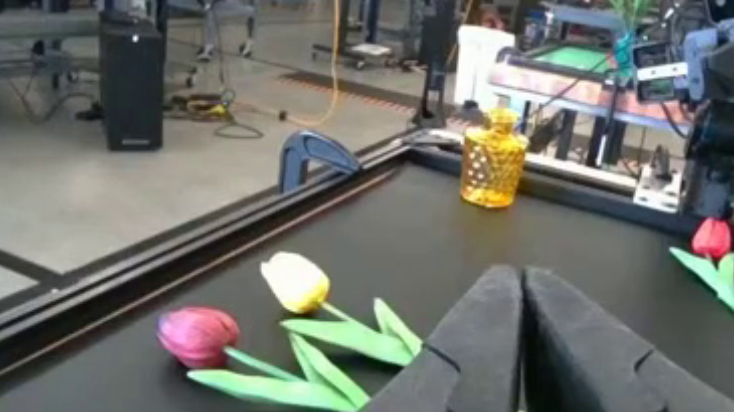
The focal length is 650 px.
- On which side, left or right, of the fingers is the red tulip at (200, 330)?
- Left
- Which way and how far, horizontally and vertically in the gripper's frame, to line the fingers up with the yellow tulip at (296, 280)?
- Left by 4.9 inches, down by 6.1 inches
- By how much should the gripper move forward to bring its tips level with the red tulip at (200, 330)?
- About 8.6 inches
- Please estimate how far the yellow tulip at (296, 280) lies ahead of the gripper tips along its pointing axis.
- About 11.6 inches
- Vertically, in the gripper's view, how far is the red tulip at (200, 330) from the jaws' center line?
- Down by 5.7 inches
